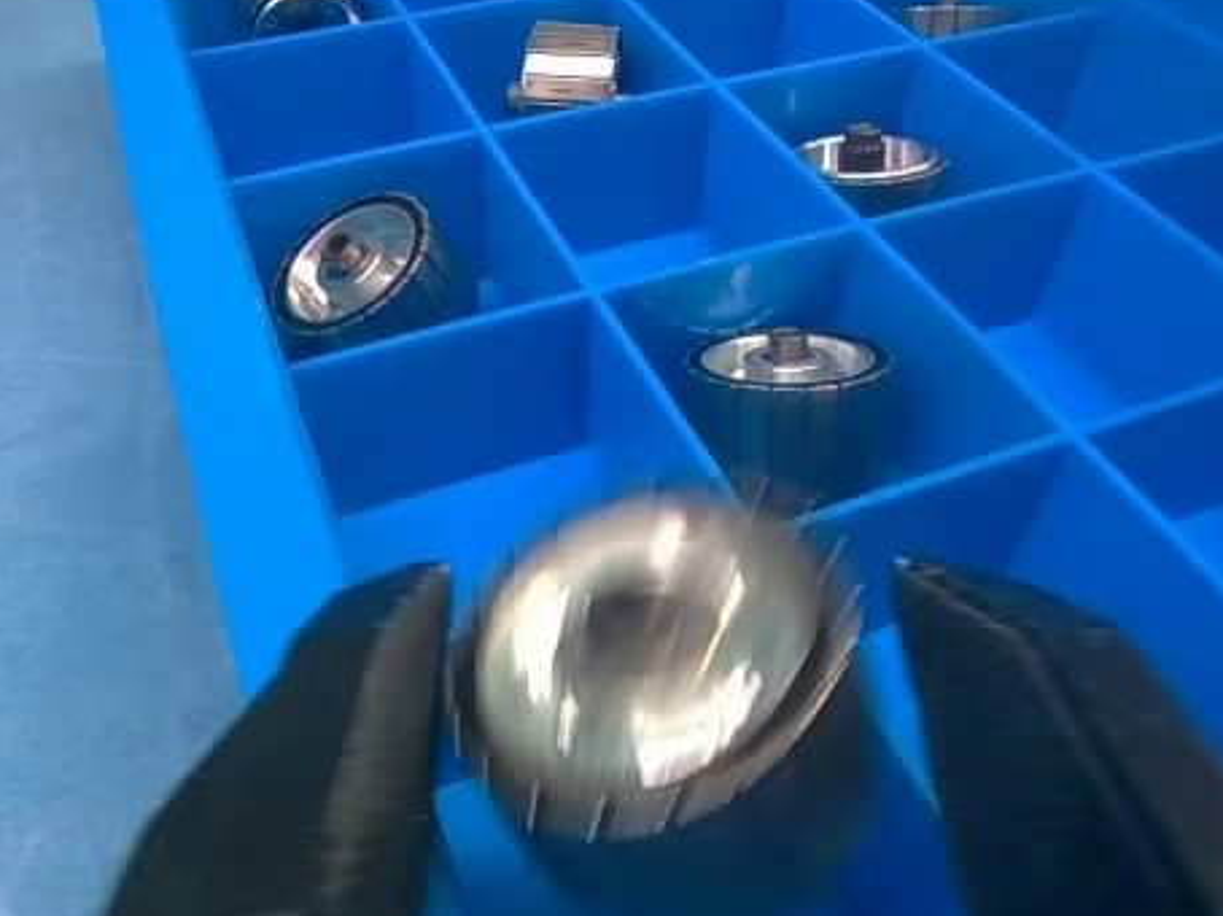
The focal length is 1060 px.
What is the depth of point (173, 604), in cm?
19.1
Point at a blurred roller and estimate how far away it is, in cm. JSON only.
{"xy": [650, 658], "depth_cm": 9.5}
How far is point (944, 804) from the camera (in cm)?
8.9
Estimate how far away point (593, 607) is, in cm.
9.9
